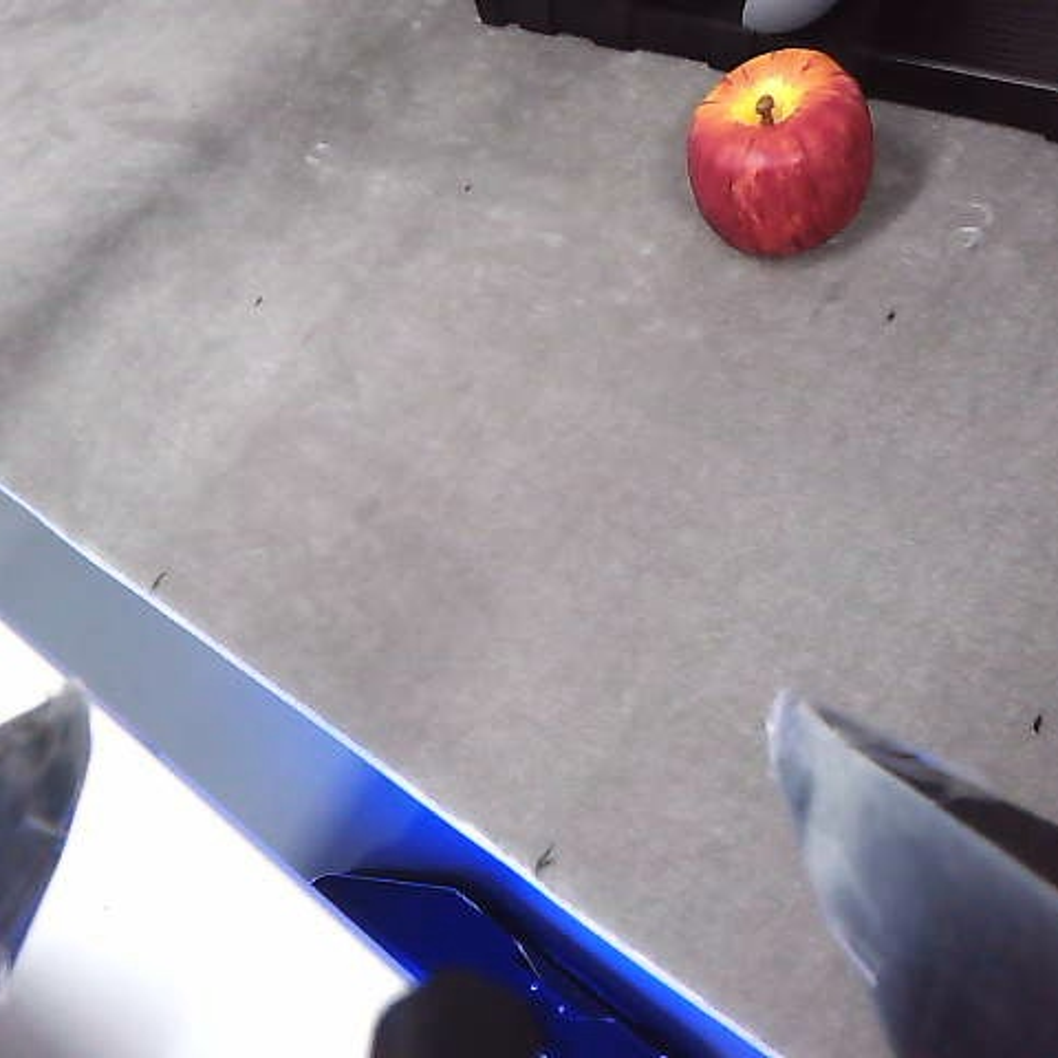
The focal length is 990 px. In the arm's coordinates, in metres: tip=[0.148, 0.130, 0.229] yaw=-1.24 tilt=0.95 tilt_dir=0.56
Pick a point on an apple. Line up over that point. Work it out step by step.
Apple: at (781, 148)
Going straight down, the gripper lands at: (637, 958)
Offset right in the image ≈ 0.086 m
Offset up in the image ≈ 0.265 m
Image right, in the arm's axes = (cos(yaw), sin(yaw)) = (cos(-1.24), sin(-1.24)) = (0.325, -0.946)
Image up, in the arm's axes = (-sin(yaw), cos(yaw)) = (0.946, 0.325)
Move = offset right · image right + offset up · image up = 0.086 · (0.325, -0.946) + 0.265 · (0.946, 0.325) = (0.279, 0.005) m
Target = tip + move = (0.148, 0.130) + (0.279, 0.005) = (0.427, 0.135) m
Length of the move = √(0.279² + 0.005²) = 0.279 m
Lined up before moving (within 0.02 m)? 0.279 ≥ 0.02, so no
